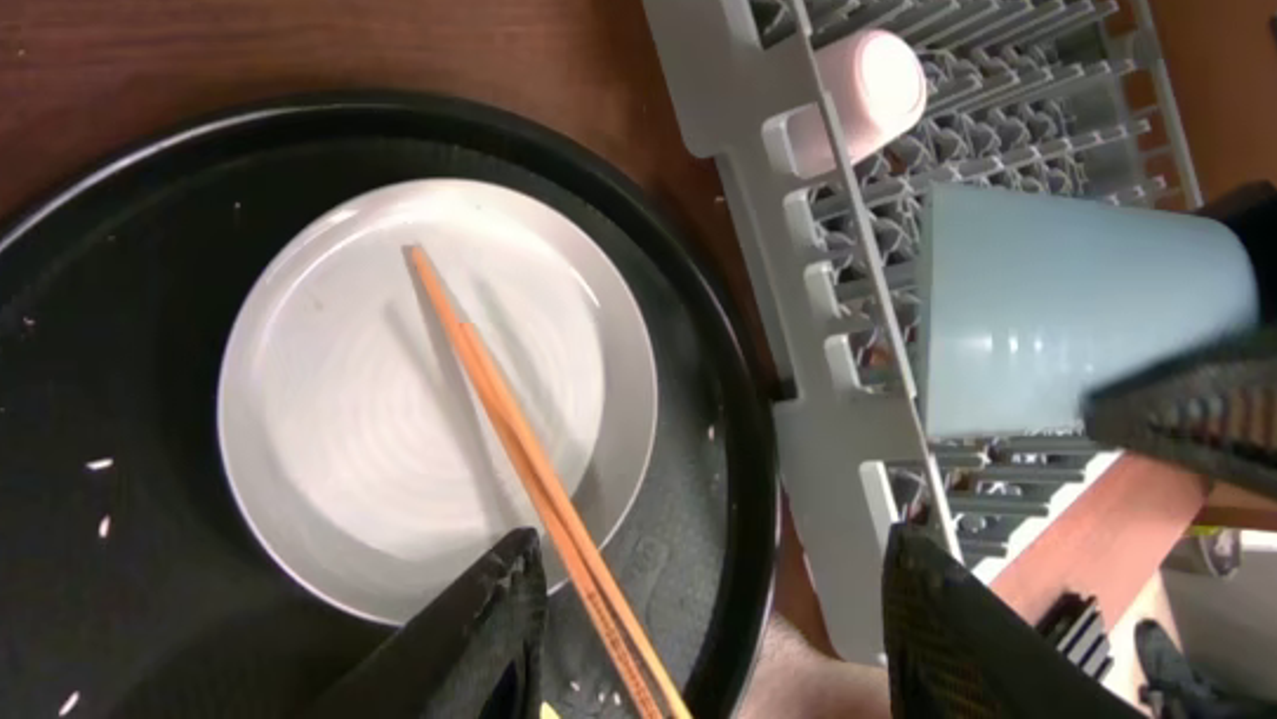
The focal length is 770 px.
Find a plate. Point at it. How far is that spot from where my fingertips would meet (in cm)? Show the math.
Where the fingertips would meet: at (712, 566), depth ≈ 9.5 cm
Plate: at (371, 472), depth ≈ 31.2 cm
Ahead = object depth - fingertip depth = 31.2 - 9.5 = 21.7 cm
Right of the fingertips ≈ -14.2 cm
Down from the fingertips ≈ 3.9 cm
Distance = √(ahead² + right² + down²) = √(21.7² + (-14.2)² + 3.9²) = 26.2 cm
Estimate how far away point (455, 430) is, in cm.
33.6
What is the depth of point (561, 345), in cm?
37.4
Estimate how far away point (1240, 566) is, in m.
2.116
